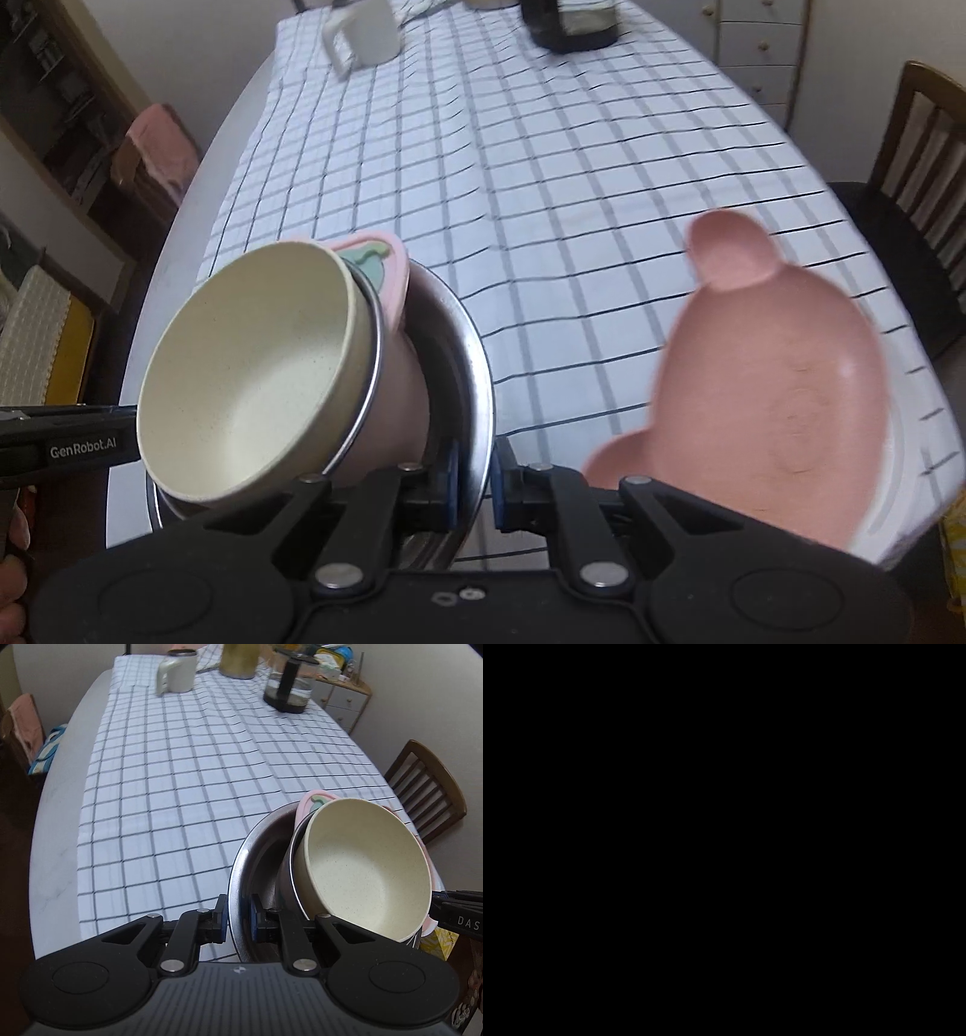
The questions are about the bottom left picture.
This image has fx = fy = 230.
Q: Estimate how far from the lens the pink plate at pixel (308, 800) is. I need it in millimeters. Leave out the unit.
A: 172
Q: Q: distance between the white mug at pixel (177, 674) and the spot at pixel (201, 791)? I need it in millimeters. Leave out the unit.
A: 422
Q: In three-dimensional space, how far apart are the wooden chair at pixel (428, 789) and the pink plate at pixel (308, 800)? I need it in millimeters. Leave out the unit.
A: 1113
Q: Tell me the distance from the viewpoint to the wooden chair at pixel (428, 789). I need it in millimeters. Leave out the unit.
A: 802
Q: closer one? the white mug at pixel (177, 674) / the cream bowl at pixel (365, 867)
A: cream bowl
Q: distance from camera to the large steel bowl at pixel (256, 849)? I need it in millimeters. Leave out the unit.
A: 162
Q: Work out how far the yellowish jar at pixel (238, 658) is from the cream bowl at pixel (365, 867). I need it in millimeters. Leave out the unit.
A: 806
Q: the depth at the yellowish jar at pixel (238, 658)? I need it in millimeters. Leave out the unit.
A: 597
